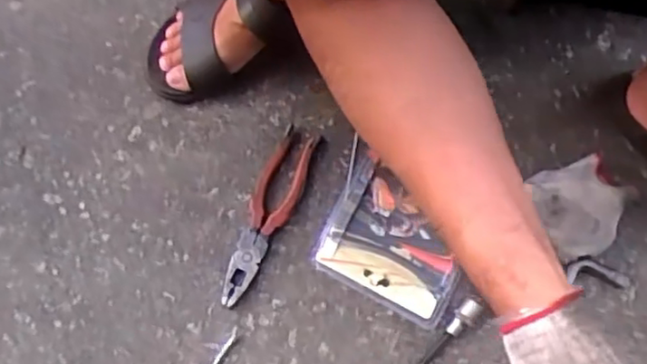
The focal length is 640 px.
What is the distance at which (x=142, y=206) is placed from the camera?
677mm

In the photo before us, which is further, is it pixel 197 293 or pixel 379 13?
pixel 197 293

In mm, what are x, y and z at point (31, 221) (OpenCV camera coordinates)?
(-313, 42, 684)

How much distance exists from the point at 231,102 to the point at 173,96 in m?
0.063

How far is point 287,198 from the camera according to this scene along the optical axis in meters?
0.665

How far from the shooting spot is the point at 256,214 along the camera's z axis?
0.656 meters

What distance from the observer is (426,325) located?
61.8 cm

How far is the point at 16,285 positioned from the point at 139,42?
301 mm

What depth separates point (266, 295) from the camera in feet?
2.094

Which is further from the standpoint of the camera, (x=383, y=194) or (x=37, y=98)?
(x=37, y=98)

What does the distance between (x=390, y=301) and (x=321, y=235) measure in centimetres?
9.6

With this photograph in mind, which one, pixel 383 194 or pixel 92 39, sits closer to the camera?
pixel 383 194

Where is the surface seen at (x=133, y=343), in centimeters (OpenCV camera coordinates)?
(-19.0, 16.2, 63.9)

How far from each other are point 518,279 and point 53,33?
637 mm

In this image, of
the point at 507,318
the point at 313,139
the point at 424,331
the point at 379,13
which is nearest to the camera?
the point at 507,318

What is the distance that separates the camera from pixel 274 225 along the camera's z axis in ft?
2.150

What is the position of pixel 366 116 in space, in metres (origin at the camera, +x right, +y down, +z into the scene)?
(0.027, -0.040, 0.393)

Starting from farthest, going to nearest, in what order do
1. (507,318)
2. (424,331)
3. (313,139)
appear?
(313,139), (424,331), (507,318)

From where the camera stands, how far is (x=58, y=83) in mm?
737

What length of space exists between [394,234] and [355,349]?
0.122 m

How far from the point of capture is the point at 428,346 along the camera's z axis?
0.621m

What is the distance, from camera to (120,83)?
72.8 centimetres

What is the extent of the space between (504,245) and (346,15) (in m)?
0.164
